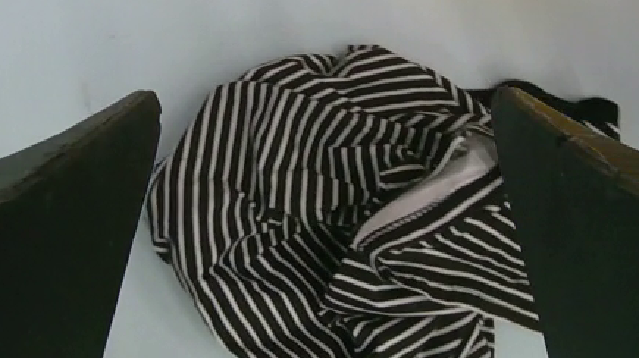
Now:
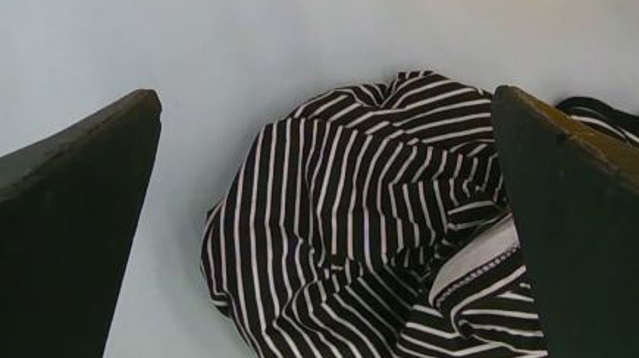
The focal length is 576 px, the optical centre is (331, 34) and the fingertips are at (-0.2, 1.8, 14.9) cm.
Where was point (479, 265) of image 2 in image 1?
[401, 217]
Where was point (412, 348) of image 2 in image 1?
[338, 298]
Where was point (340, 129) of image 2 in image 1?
[287, 93]
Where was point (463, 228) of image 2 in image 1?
[393, 187]
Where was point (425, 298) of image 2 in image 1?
[353, 251]
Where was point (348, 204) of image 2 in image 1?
[289, 163]
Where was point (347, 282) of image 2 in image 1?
[284, 237]
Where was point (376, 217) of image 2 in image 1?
[315, 176]
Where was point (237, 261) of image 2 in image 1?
[179, 211]
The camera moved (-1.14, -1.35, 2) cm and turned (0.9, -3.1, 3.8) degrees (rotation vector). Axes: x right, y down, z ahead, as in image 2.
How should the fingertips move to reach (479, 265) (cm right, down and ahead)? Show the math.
Match in image 1: (401, 217)
Lens distortion: small
With the camera's turn undone = (401, 217) rotated by (-0.9, 3.1, -3.8) degrees = (446, 222)
Parallax in y = 222 - 265 = -43 px
Pixels from centre = 222 - 34 = 188 px
Depth = (focal length × move down - pixels from centre × move ahead) / parallax = (576 × (-1.35) - 188 × 2) / (-43) = (-777.6 - 376) / (-43) = -1153.6 / (-43) = 26.8 cm
Right of the camera = (x - centre x) × depth / focal length = (479 - 331) × 26.8 / 576 = 6.9 cm
Down from the camera = (y - centre y) × depth / focal length = (265 - 34) × 26.8 / 576 = 10.7 cm
From the fingertips = (right, down, depth) - fingertips = (6.9, 10.7, 26.8) - (-0.2, 1.8, 14.9) = (7.1, 8.9, 11.9) cm
Is that point where the fingertips would close? no
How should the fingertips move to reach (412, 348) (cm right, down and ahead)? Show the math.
Match in image 1: (338, 298)
Lens distortion: small
With the camera's turn undone = (338, 298) rotated by (-0.9, 3.1, -3.8) degrees = (387, 308)
Parallax in y = 308 - 348 = -40 px
Pixels from centre = 308 - 34 = 274 px
Depth = (focal length × move down - pixels from centre × move ahead) / parallax = (576 × (-1.35) - 274 × 2) / (-40) = (-777.6 - 548) / (-40) = -1325.6 / (-40) = 33.1 cm
Right of the camera ≈ 4.7 cm
Down from the camera ≈ 18.2 cm
From the fingertips = (right, down, depth) - fingertips = (4.7, 18.2, 33.1) - (-0.2, 1.8, 14.9) = (4.9, 16.4, 18.2) cm
Is that point where the fingertips would close? no
